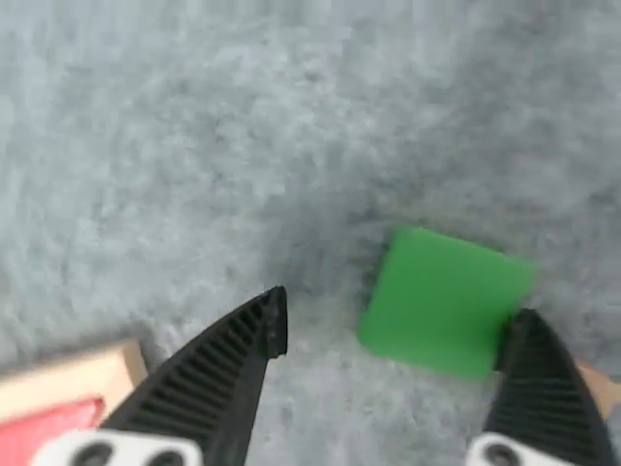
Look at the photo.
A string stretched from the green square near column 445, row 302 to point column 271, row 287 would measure 4.8 centimeters.
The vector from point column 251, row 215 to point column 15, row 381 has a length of 8.2 centimeters.
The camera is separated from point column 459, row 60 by 11.3 centimeters.
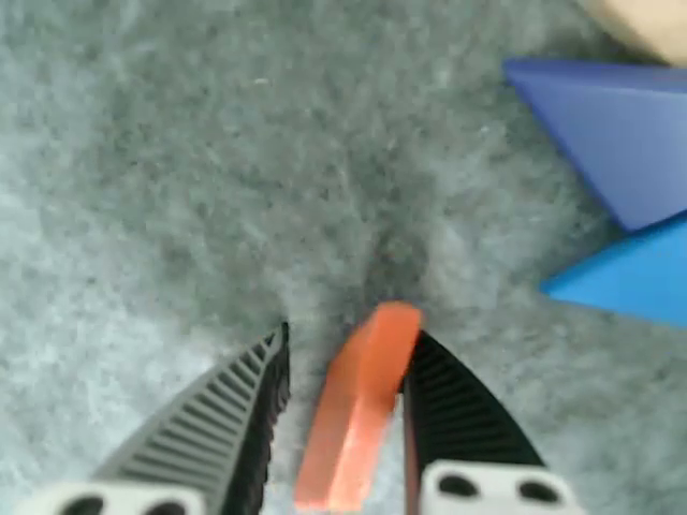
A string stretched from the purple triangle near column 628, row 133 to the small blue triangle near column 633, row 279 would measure 3.4 centimeters.
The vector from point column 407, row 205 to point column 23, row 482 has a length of 12.5 centimeters.
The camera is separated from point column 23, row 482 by 13.1 centimeters.
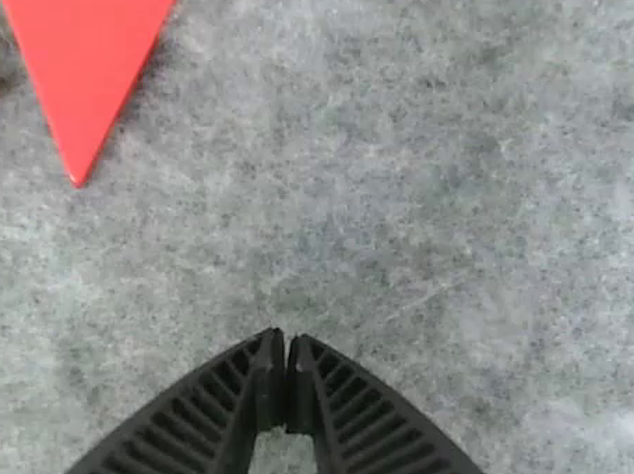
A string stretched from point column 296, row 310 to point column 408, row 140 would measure 4.5 centimeters.
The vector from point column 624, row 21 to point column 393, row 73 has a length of 5.7 centimeters.
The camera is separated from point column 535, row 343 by 14.1 centimeters.
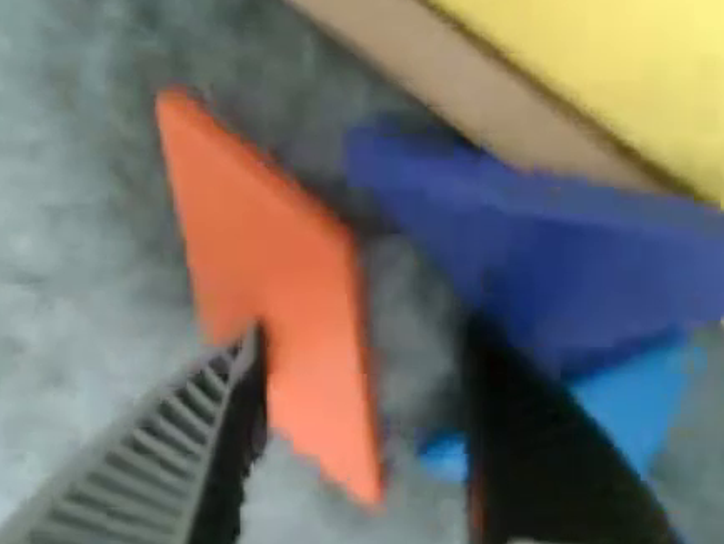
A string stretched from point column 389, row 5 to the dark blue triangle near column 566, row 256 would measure 4.2 centimeters.
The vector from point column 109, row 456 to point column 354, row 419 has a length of 4.4 centimeters.
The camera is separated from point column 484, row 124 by 10.8 centimeters.
